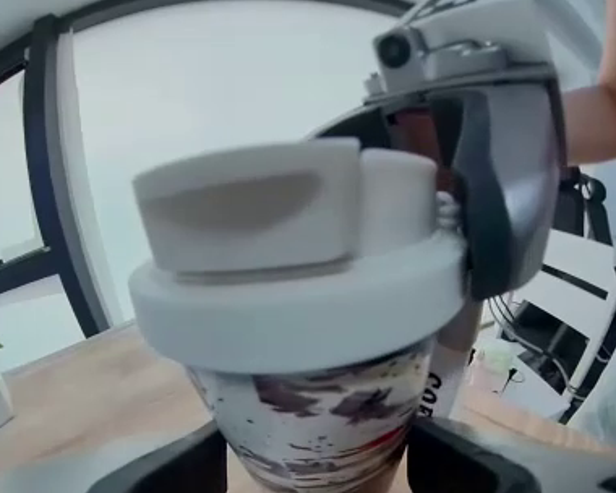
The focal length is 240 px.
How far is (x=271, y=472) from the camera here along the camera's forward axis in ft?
0.212

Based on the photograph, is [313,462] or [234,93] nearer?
[313,462]

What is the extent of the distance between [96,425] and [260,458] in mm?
258

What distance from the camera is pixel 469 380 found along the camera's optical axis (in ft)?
1.470

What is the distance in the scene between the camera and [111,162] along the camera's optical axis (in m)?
0.738

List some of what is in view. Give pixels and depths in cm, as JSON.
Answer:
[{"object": "travel cup", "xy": [316, 437], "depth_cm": 5.5}]

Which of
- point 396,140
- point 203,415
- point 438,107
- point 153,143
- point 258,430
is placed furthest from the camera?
point 153,143

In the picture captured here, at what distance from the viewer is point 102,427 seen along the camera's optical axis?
164 millimetres

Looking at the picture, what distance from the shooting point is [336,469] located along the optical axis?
60 mm

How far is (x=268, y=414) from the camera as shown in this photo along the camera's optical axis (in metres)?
0.054

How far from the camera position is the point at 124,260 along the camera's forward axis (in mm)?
801

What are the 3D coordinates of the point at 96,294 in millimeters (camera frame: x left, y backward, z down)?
(795, -743, 139)

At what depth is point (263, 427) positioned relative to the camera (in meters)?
0.056

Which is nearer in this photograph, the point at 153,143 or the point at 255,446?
the point at 255,446

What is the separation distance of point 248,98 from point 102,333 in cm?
84.1

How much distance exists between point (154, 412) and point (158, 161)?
83.9 centimetres

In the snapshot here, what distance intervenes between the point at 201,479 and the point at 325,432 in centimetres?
6.1

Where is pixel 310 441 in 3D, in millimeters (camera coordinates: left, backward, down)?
(-1, -55, 55)
